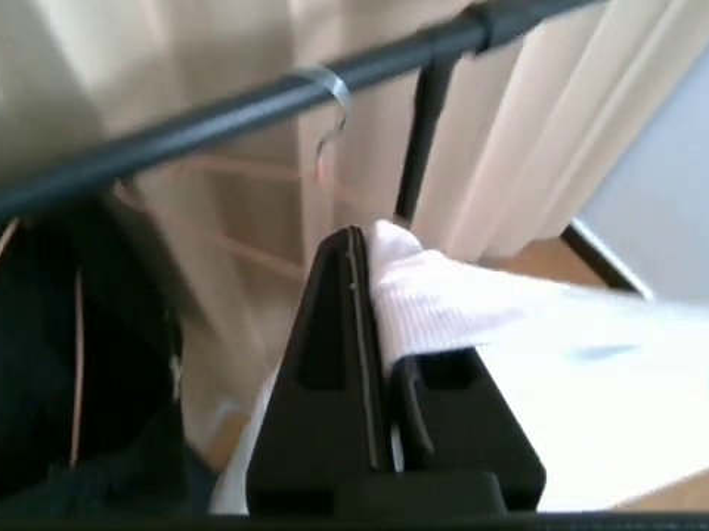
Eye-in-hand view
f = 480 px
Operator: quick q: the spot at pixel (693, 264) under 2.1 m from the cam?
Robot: yes
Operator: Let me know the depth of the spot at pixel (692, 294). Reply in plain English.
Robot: 1.39 m or so.
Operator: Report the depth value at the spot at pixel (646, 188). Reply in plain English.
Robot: Approximately 1.37 m.
